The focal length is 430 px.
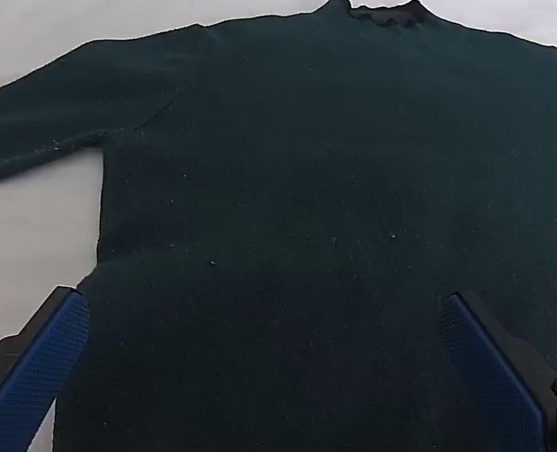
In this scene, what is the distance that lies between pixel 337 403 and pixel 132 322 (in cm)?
12.8

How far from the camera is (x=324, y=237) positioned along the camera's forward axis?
288mm

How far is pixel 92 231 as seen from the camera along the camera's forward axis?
11.70 inches

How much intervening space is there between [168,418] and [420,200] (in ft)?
0.742

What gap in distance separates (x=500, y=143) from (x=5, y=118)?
0.477 m

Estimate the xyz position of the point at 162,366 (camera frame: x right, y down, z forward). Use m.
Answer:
(-0.064, 0.081, 0.231)

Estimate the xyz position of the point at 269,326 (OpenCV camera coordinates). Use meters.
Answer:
(-0.005, 0.059, 0.250)

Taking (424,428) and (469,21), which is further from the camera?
(469,21)

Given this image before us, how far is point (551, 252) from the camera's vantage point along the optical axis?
0.281 meters

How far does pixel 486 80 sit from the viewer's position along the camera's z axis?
1.335 ft

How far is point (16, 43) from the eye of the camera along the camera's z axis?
0.471 metres

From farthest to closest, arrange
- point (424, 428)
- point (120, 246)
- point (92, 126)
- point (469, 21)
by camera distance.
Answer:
point (469, 21) > point (92, 126) > point (120, 246) > point (424, 428)

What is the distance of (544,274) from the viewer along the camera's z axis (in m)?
0.269

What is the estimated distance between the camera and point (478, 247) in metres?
0.286

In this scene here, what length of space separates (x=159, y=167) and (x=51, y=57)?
0.277m

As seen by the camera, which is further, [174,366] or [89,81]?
[89,81]

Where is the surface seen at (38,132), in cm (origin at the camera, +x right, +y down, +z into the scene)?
(-22.1, -8.2, 34.7)

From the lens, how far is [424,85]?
0.400 m

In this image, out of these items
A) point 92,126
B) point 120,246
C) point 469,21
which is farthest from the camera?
point 469,21

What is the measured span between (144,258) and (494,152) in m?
0.295

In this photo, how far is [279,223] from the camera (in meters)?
0.293

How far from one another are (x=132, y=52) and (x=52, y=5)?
26.9 centimetres

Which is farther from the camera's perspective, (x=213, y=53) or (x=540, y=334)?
(x=213, y=53)
